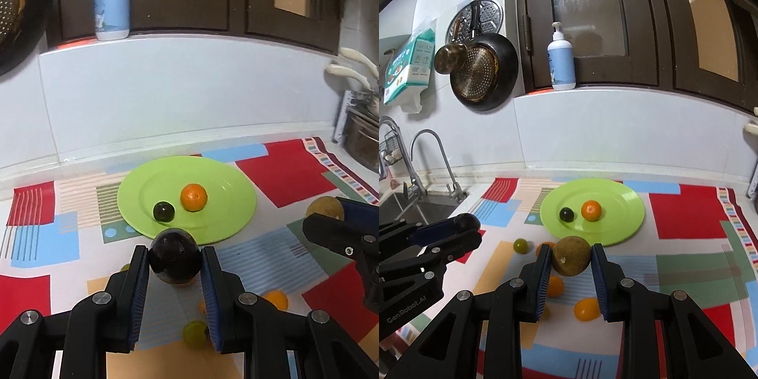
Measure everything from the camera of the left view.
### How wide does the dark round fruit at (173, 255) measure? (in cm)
2.6 cm.

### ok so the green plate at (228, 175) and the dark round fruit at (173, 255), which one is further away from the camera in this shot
The green plate.

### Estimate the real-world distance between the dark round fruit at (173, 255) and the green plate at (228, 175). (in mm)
334 mm.

